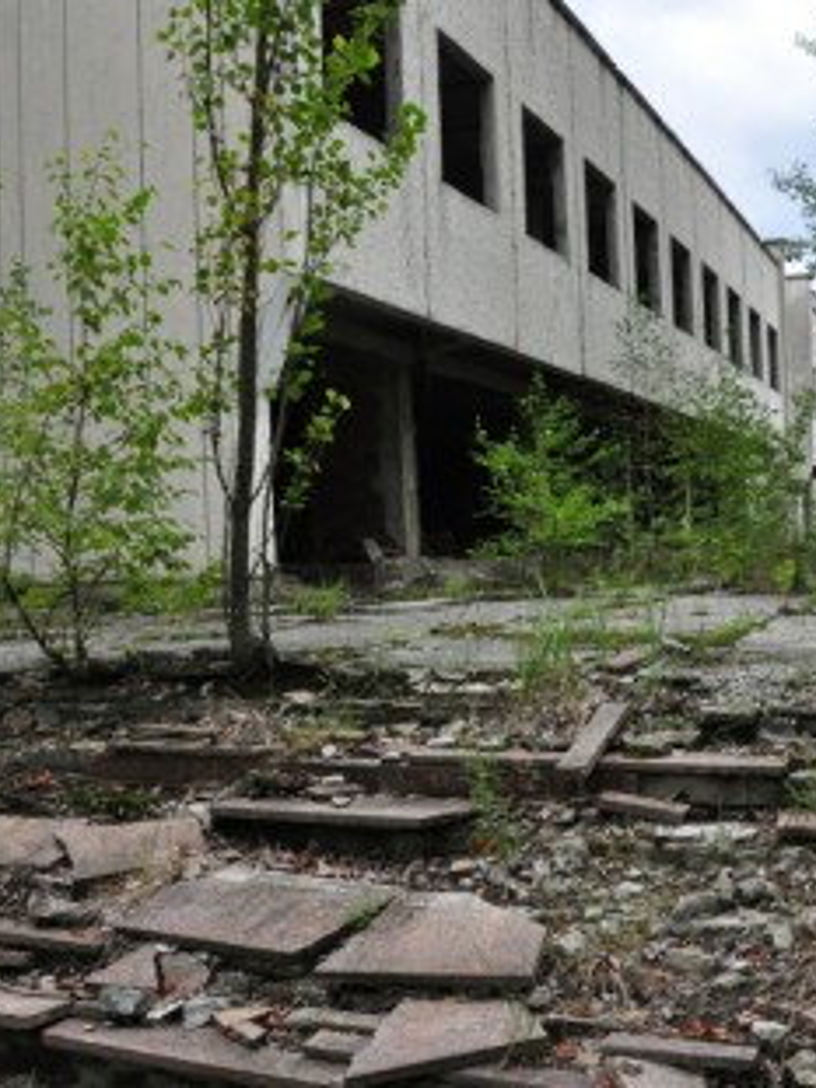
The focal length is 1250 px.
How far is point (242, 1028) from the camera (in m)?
2.121
